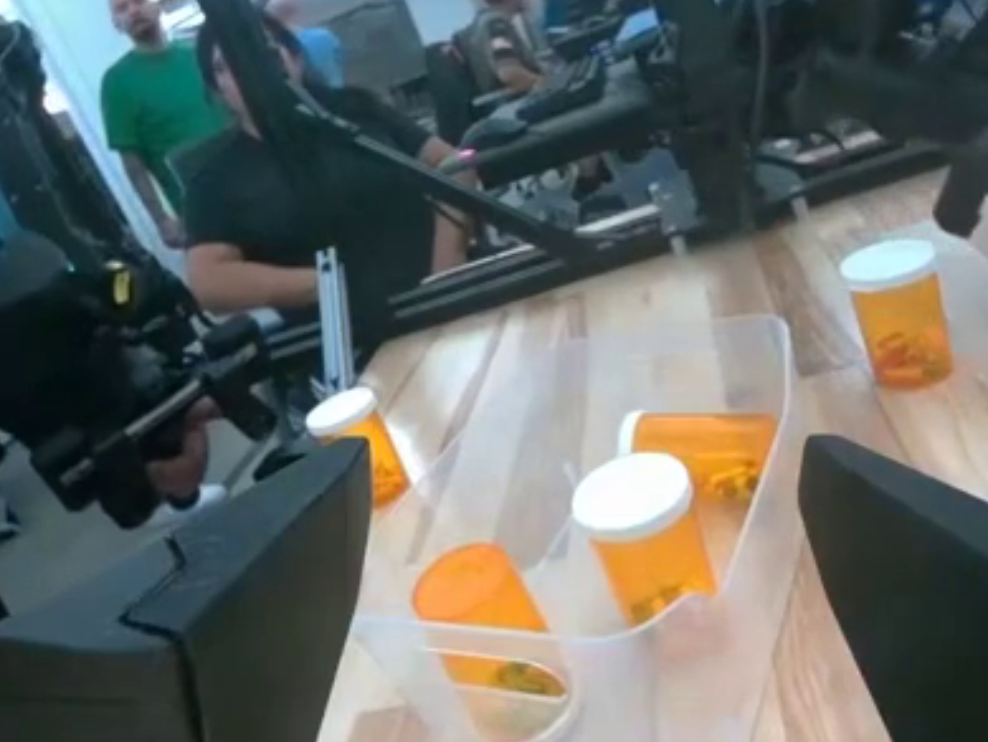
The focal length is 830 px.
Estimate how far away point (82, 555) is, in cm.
263.5
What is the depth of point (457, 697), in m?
0.29
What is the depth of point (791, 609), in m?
0.32
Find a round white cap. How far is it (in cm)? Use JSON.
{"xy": [893, 262], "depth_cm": 40.6}
